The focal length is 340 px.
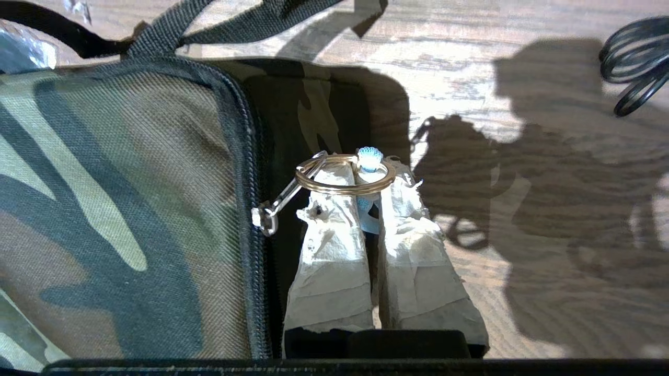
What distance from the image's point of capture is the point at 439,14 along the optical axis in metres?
0.235

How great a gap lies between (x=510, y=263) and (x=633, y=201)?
93mm

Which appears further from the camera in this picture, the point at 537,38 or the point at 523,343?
the point at 523,343

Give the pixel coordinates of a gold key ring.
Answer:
(342, 175)

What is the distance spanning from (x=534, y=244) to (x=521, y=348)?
103 millimetres

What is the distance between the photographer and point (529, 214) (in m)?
0.257

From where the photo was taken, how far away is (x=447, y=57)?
24.3cm

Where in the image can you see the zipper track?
[245, 172]

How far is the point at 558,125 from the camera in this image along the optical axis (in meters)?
0.234

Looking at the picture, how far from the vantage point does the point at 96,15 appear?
1.144 feet

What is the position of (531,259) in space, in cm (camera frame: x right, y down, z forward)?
(15.5, 5.5, 26.6)

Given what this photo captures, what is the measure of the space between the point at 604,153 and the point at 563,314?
0.133 m

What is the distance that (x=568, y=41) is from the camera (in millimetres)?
218

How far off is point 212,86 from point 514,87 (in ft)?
0.696

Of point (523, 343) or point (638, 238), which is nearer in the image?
point (638, 238)

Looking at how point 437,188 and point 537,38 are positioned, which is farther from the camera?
point 437,188

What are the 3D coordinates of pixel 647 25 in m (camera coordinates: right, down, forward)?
(0.186, -0.098, 0.200)

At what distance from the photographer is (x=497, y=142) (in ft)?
0.821

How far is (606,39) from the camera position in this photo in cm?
21.1
